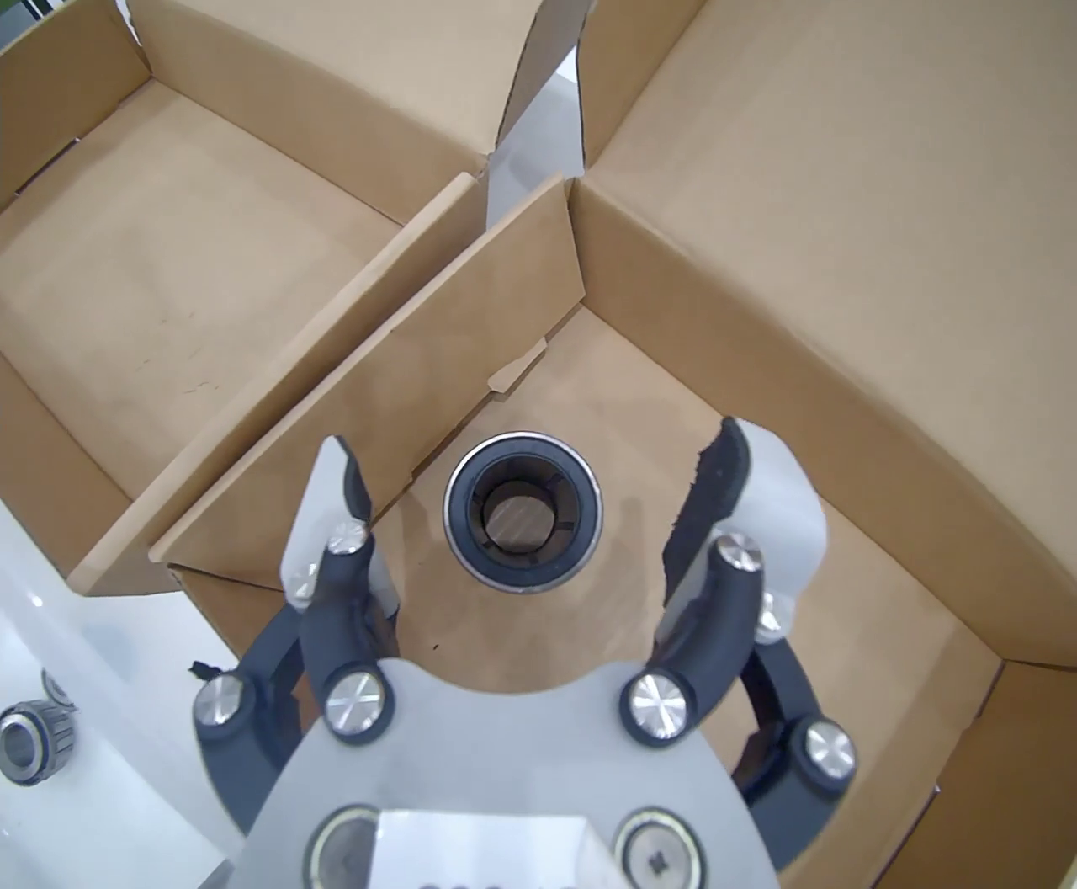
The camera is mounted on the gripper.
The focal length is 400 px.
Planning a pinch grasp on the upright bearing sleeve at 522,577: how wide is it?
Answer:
Somewhere near 50 millimeters.
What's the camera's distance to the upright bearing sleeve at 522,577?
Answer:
Somewhere near 119 millimeters.
